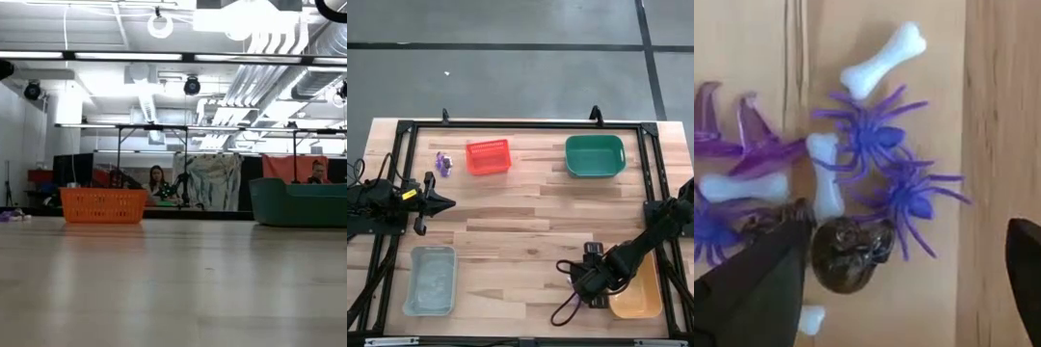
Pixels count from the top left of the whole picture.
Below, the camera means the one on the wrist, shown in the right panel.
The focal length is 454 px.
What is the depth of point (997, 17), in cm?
12.4
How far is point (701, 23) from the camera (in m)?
0.127
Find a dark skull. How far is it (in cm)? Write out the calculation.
Location: (853, 253)
Edges: (846, 295), (855, 220)
Span in the image = √((855 - 846)² + (295 - 220)²) = 76 px
Actual span ≈ 2.2 cm
Distance = focal length × actual span / span in the image = 454 × 2.2 / 76 = 13.1 cm
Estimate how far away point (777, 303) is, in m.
0.081
